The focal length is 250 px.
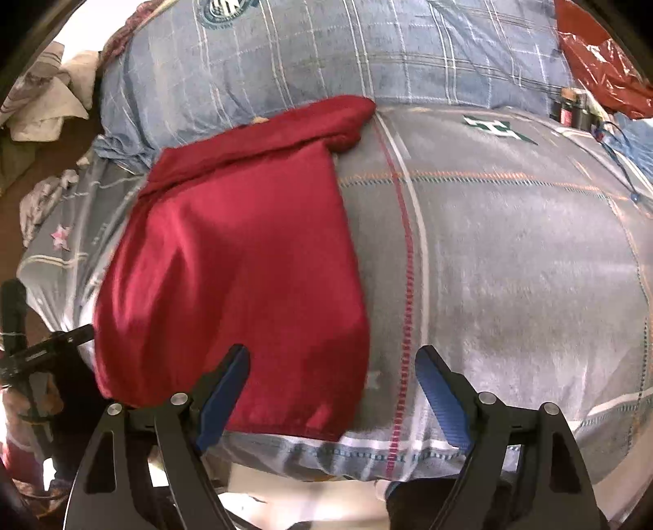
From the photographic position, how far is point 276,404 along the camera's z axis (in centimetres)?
12.4

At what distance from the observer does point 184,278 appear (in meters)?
0.192

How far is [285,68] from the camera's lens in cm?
34.3

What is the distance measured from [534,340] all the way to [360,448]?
12.1 centimetres

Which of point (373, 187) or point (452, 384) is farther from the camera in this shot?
point (373, 187)

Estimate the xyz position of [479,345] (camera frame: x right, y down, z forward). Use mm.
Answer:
(83, 40, 119)

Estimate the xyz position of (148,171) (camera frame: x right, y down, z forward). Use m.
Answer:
(-0.481, -0.269, 0.487)

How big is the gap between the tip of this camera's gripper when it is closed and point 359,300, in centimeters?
3.0

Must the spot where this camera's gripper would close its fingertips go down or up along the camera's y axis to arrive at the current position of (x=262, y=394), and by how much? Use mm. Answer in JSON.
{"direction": "down", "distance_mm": 33}

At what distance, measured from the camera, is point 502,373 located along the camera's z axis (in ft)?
0.351

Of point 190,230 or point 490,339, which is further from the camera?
point 190,230

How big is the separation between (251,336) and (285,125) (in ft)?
0.858

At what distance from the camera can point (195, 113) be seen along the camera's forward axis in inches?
15.91

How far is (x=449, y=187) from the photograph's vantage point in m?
0.178

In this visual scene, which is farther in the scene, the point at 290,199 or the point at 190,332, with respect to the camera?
the point at 290,199

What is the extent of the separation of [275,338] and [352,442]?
0.263 feet

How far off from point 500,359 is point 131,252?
1.240 feet

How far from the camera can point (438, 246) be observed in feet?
0.507

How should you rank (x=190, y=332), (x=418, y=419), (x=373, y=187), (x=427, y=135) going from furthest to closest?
(x=427, y=135) → (x=373, y=187) → (x=190, y=332) → (x=418, y=419)

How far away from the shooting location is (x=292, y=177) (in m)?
0.214

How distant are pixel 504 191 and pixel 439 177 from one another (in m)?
0.058

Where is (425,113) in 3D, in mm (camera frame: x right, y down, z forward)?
(130, -222, 276)

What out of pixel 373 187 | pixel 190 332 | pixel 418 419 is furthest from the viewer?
pixel 373 187

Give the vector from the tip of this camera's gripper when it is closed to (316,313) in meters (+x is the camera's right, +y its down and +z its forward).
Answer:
(-0.010, -0.013, 0.020)

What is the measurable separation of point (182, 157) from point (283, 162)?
23.2 centimetres

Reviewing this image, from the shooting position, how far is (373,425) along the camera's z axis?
123 millimetres

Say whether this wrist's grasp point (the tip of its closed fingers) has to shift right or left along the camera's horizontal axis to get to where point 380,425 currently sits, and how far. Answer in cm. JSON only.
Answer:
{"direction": "right", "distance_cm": 2.7}
